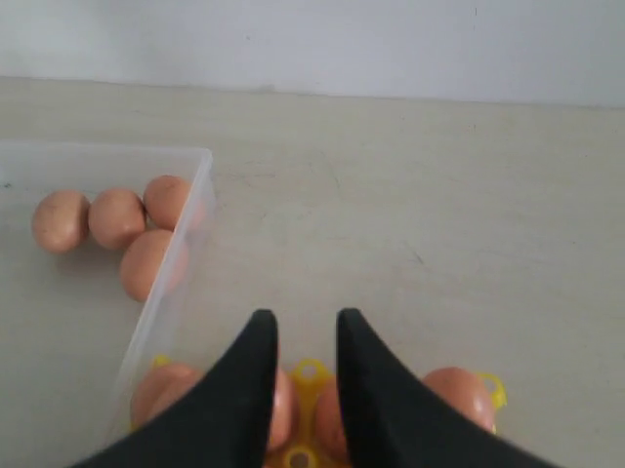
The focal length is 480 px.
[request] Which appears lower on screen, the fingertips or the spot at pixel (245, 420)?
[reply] the spot at pixel (245, 420)
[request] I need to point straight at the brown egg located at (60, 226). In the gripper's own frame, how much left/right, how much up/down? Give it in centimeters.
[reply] left by 18.6 centimeters, then down by 6.5 centimeters
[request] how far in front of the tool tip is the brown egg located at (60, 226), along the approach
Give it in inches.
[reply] 9.5 inches
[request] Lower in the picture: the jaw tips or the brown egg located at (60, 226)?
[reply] the jaw tips
